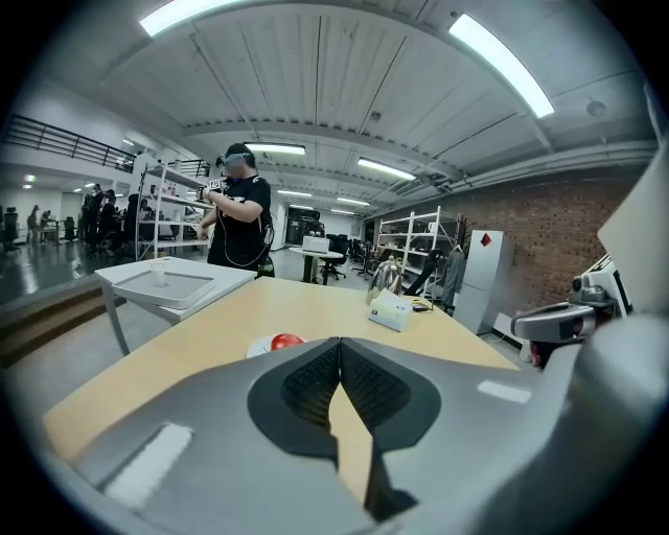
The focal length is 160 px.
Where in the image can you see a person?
(239,221)

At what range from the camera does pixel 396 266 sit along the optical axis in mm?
692

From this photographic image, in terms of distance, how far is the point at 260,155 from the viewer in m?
3.122

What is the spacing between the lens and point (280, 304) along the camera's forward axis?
0.565 m

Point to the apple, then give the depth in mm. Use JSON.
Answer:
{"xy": [283, 341], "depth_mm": 258}

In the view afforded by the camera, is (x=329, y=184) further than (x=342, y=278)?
Yes

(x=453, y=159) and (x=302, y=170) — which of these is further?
(x=302, y=170)

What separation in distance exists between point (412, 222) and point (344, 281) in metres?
2.232

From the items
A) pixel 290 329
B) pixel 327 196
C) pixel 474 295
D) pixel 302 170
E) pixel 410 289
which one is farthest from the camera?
pixel 327 196

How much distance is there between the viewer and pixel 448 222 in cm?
302.0

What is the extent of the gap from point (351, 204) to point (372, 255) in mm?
1920

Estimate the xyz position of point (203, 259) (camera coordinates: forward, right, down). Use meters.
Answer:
(2.971, -3.067, -0.103)

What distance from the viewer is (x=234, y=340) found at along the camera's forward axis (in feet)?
1.059

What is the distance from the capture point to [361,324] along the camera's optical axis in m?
0.519

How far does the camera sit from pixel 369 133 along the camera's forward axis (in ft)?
6.964

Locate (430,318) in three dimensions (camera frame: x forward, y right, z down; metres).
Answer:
(0.620, 0.407, 0.239)

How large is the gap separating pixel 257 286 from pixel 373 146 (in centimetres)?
275.8

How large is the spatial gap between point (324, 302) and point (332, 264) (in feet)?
11.371

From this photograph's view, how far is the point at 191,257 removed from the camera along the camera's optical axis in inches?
115.99
